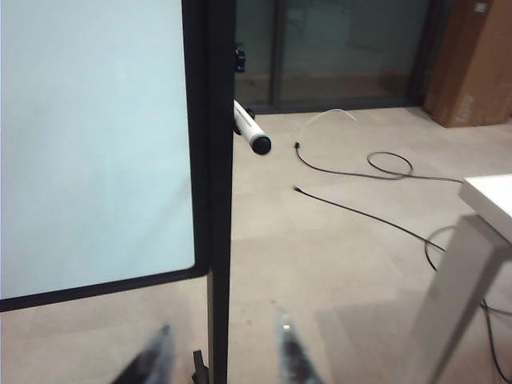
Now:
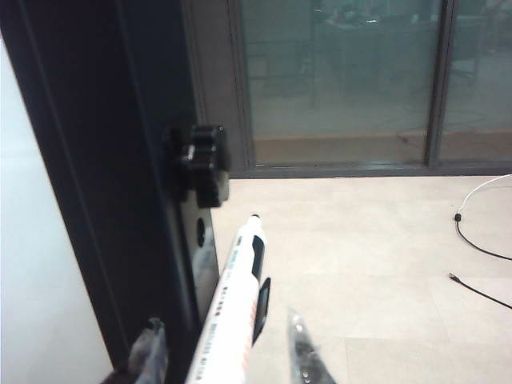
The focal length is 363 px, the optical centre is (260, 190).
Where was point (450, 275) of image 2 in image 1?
[294, 187]
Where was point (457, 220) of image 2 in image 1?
[296, 147]
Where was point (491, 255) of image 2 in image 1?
[320, 170]
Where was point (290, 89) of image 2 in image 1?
hidden
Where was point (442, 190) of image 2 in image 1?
[284, 125]
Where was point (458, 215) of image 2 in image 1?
[297, 143]
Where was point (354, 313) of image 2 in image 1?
hidden
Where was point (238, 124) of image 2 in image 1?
hidden
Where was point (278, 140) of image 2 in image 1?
hidden
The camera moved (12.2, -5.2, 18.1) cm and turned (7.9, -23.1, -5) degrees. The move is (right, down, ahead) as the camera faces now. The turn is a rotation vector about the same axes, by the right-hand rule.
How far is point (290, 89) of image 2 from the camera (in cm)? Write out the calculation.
In image 1: hidden, so can't triangulate
Depth by eye ≈ 192.3 cm
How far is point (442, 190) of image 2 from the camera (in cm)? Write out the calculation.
In image 1: (284, 125)
Lens distortion: small
Without the rotation = (284, 125) rotated by (-7.9, 23.1, 5) degrees = (447, 181)
Shift in y = 181 - 190 = -9 px, too small to triangulate
Depth by eye ≈ 193.3 cm
